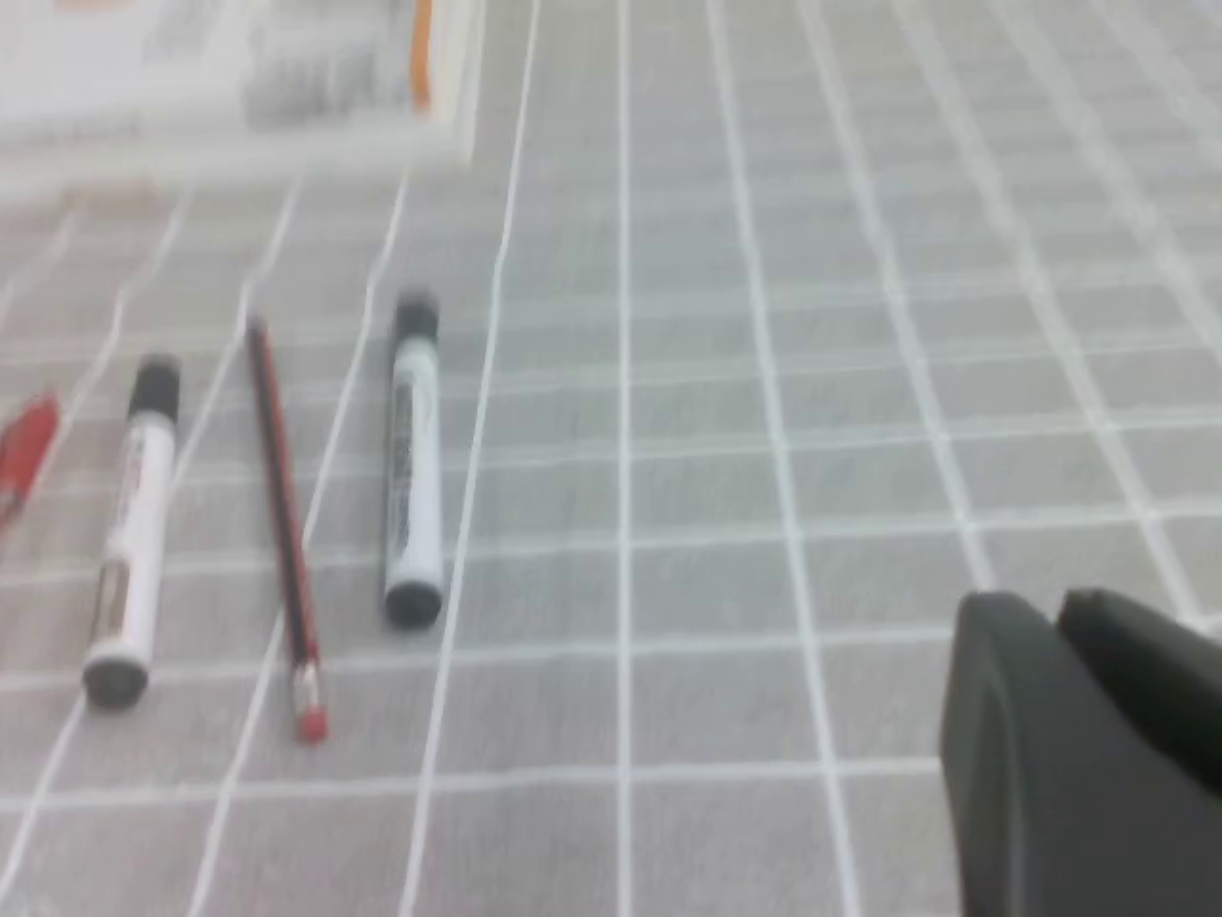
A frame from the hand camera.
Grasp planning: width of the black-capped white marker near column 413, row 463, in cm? 1.5
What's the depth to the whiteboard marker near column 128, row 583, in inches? 12.5
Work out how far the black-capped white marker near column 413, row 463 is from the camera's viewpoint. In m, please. 0.344
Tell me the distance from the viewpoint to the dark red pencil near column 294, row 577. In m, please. 0.328
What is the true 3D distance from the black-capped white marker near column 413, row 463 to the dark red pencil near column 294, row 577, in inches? 1.9
